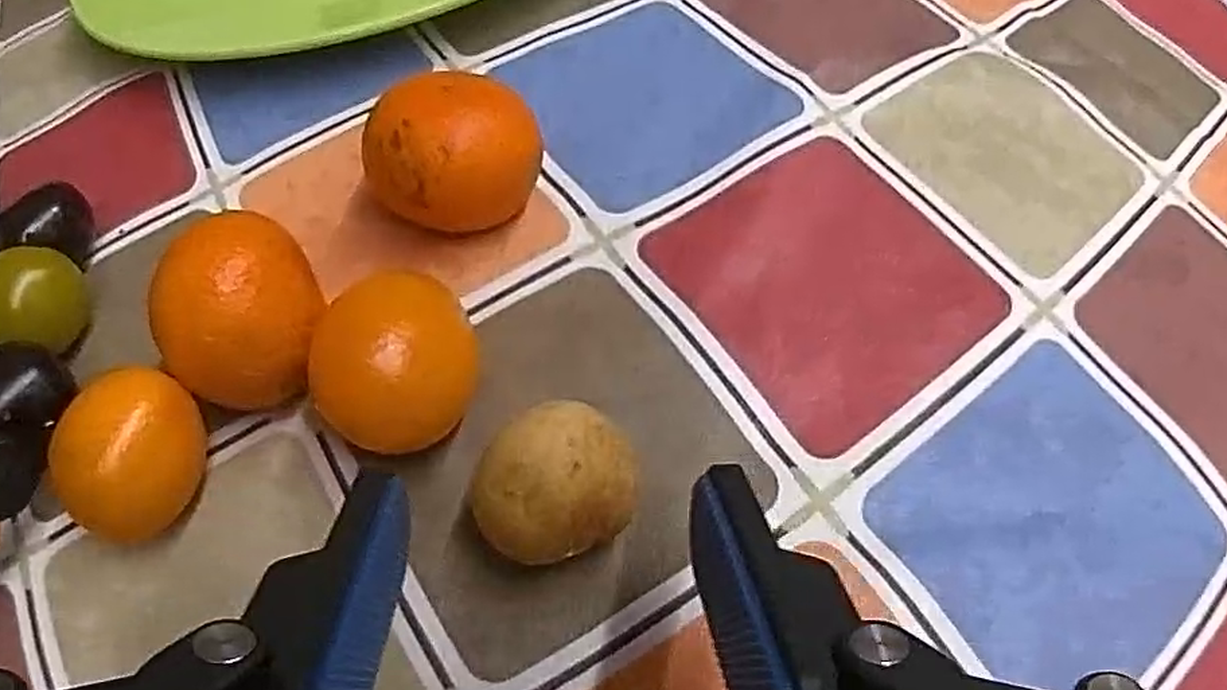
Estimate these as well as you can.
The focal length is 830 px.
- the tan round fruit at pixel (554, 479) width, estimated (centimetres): 2.9
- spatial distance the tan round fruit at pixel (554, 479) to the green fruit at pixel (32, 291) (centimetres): 12.9
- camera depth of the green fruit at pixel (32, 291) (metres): 0.166
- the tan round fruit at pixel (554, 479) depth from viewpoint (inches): 5.1
